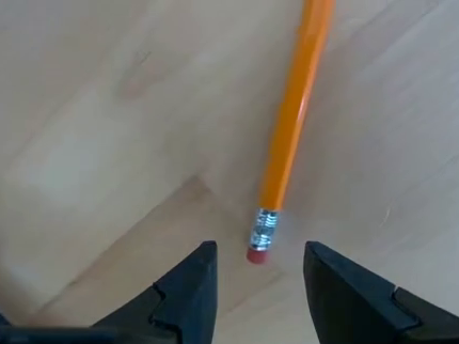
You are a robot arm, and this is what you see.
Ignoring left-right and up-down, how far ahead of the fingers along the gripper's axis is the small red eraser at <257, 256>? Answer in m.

0.009 metres.

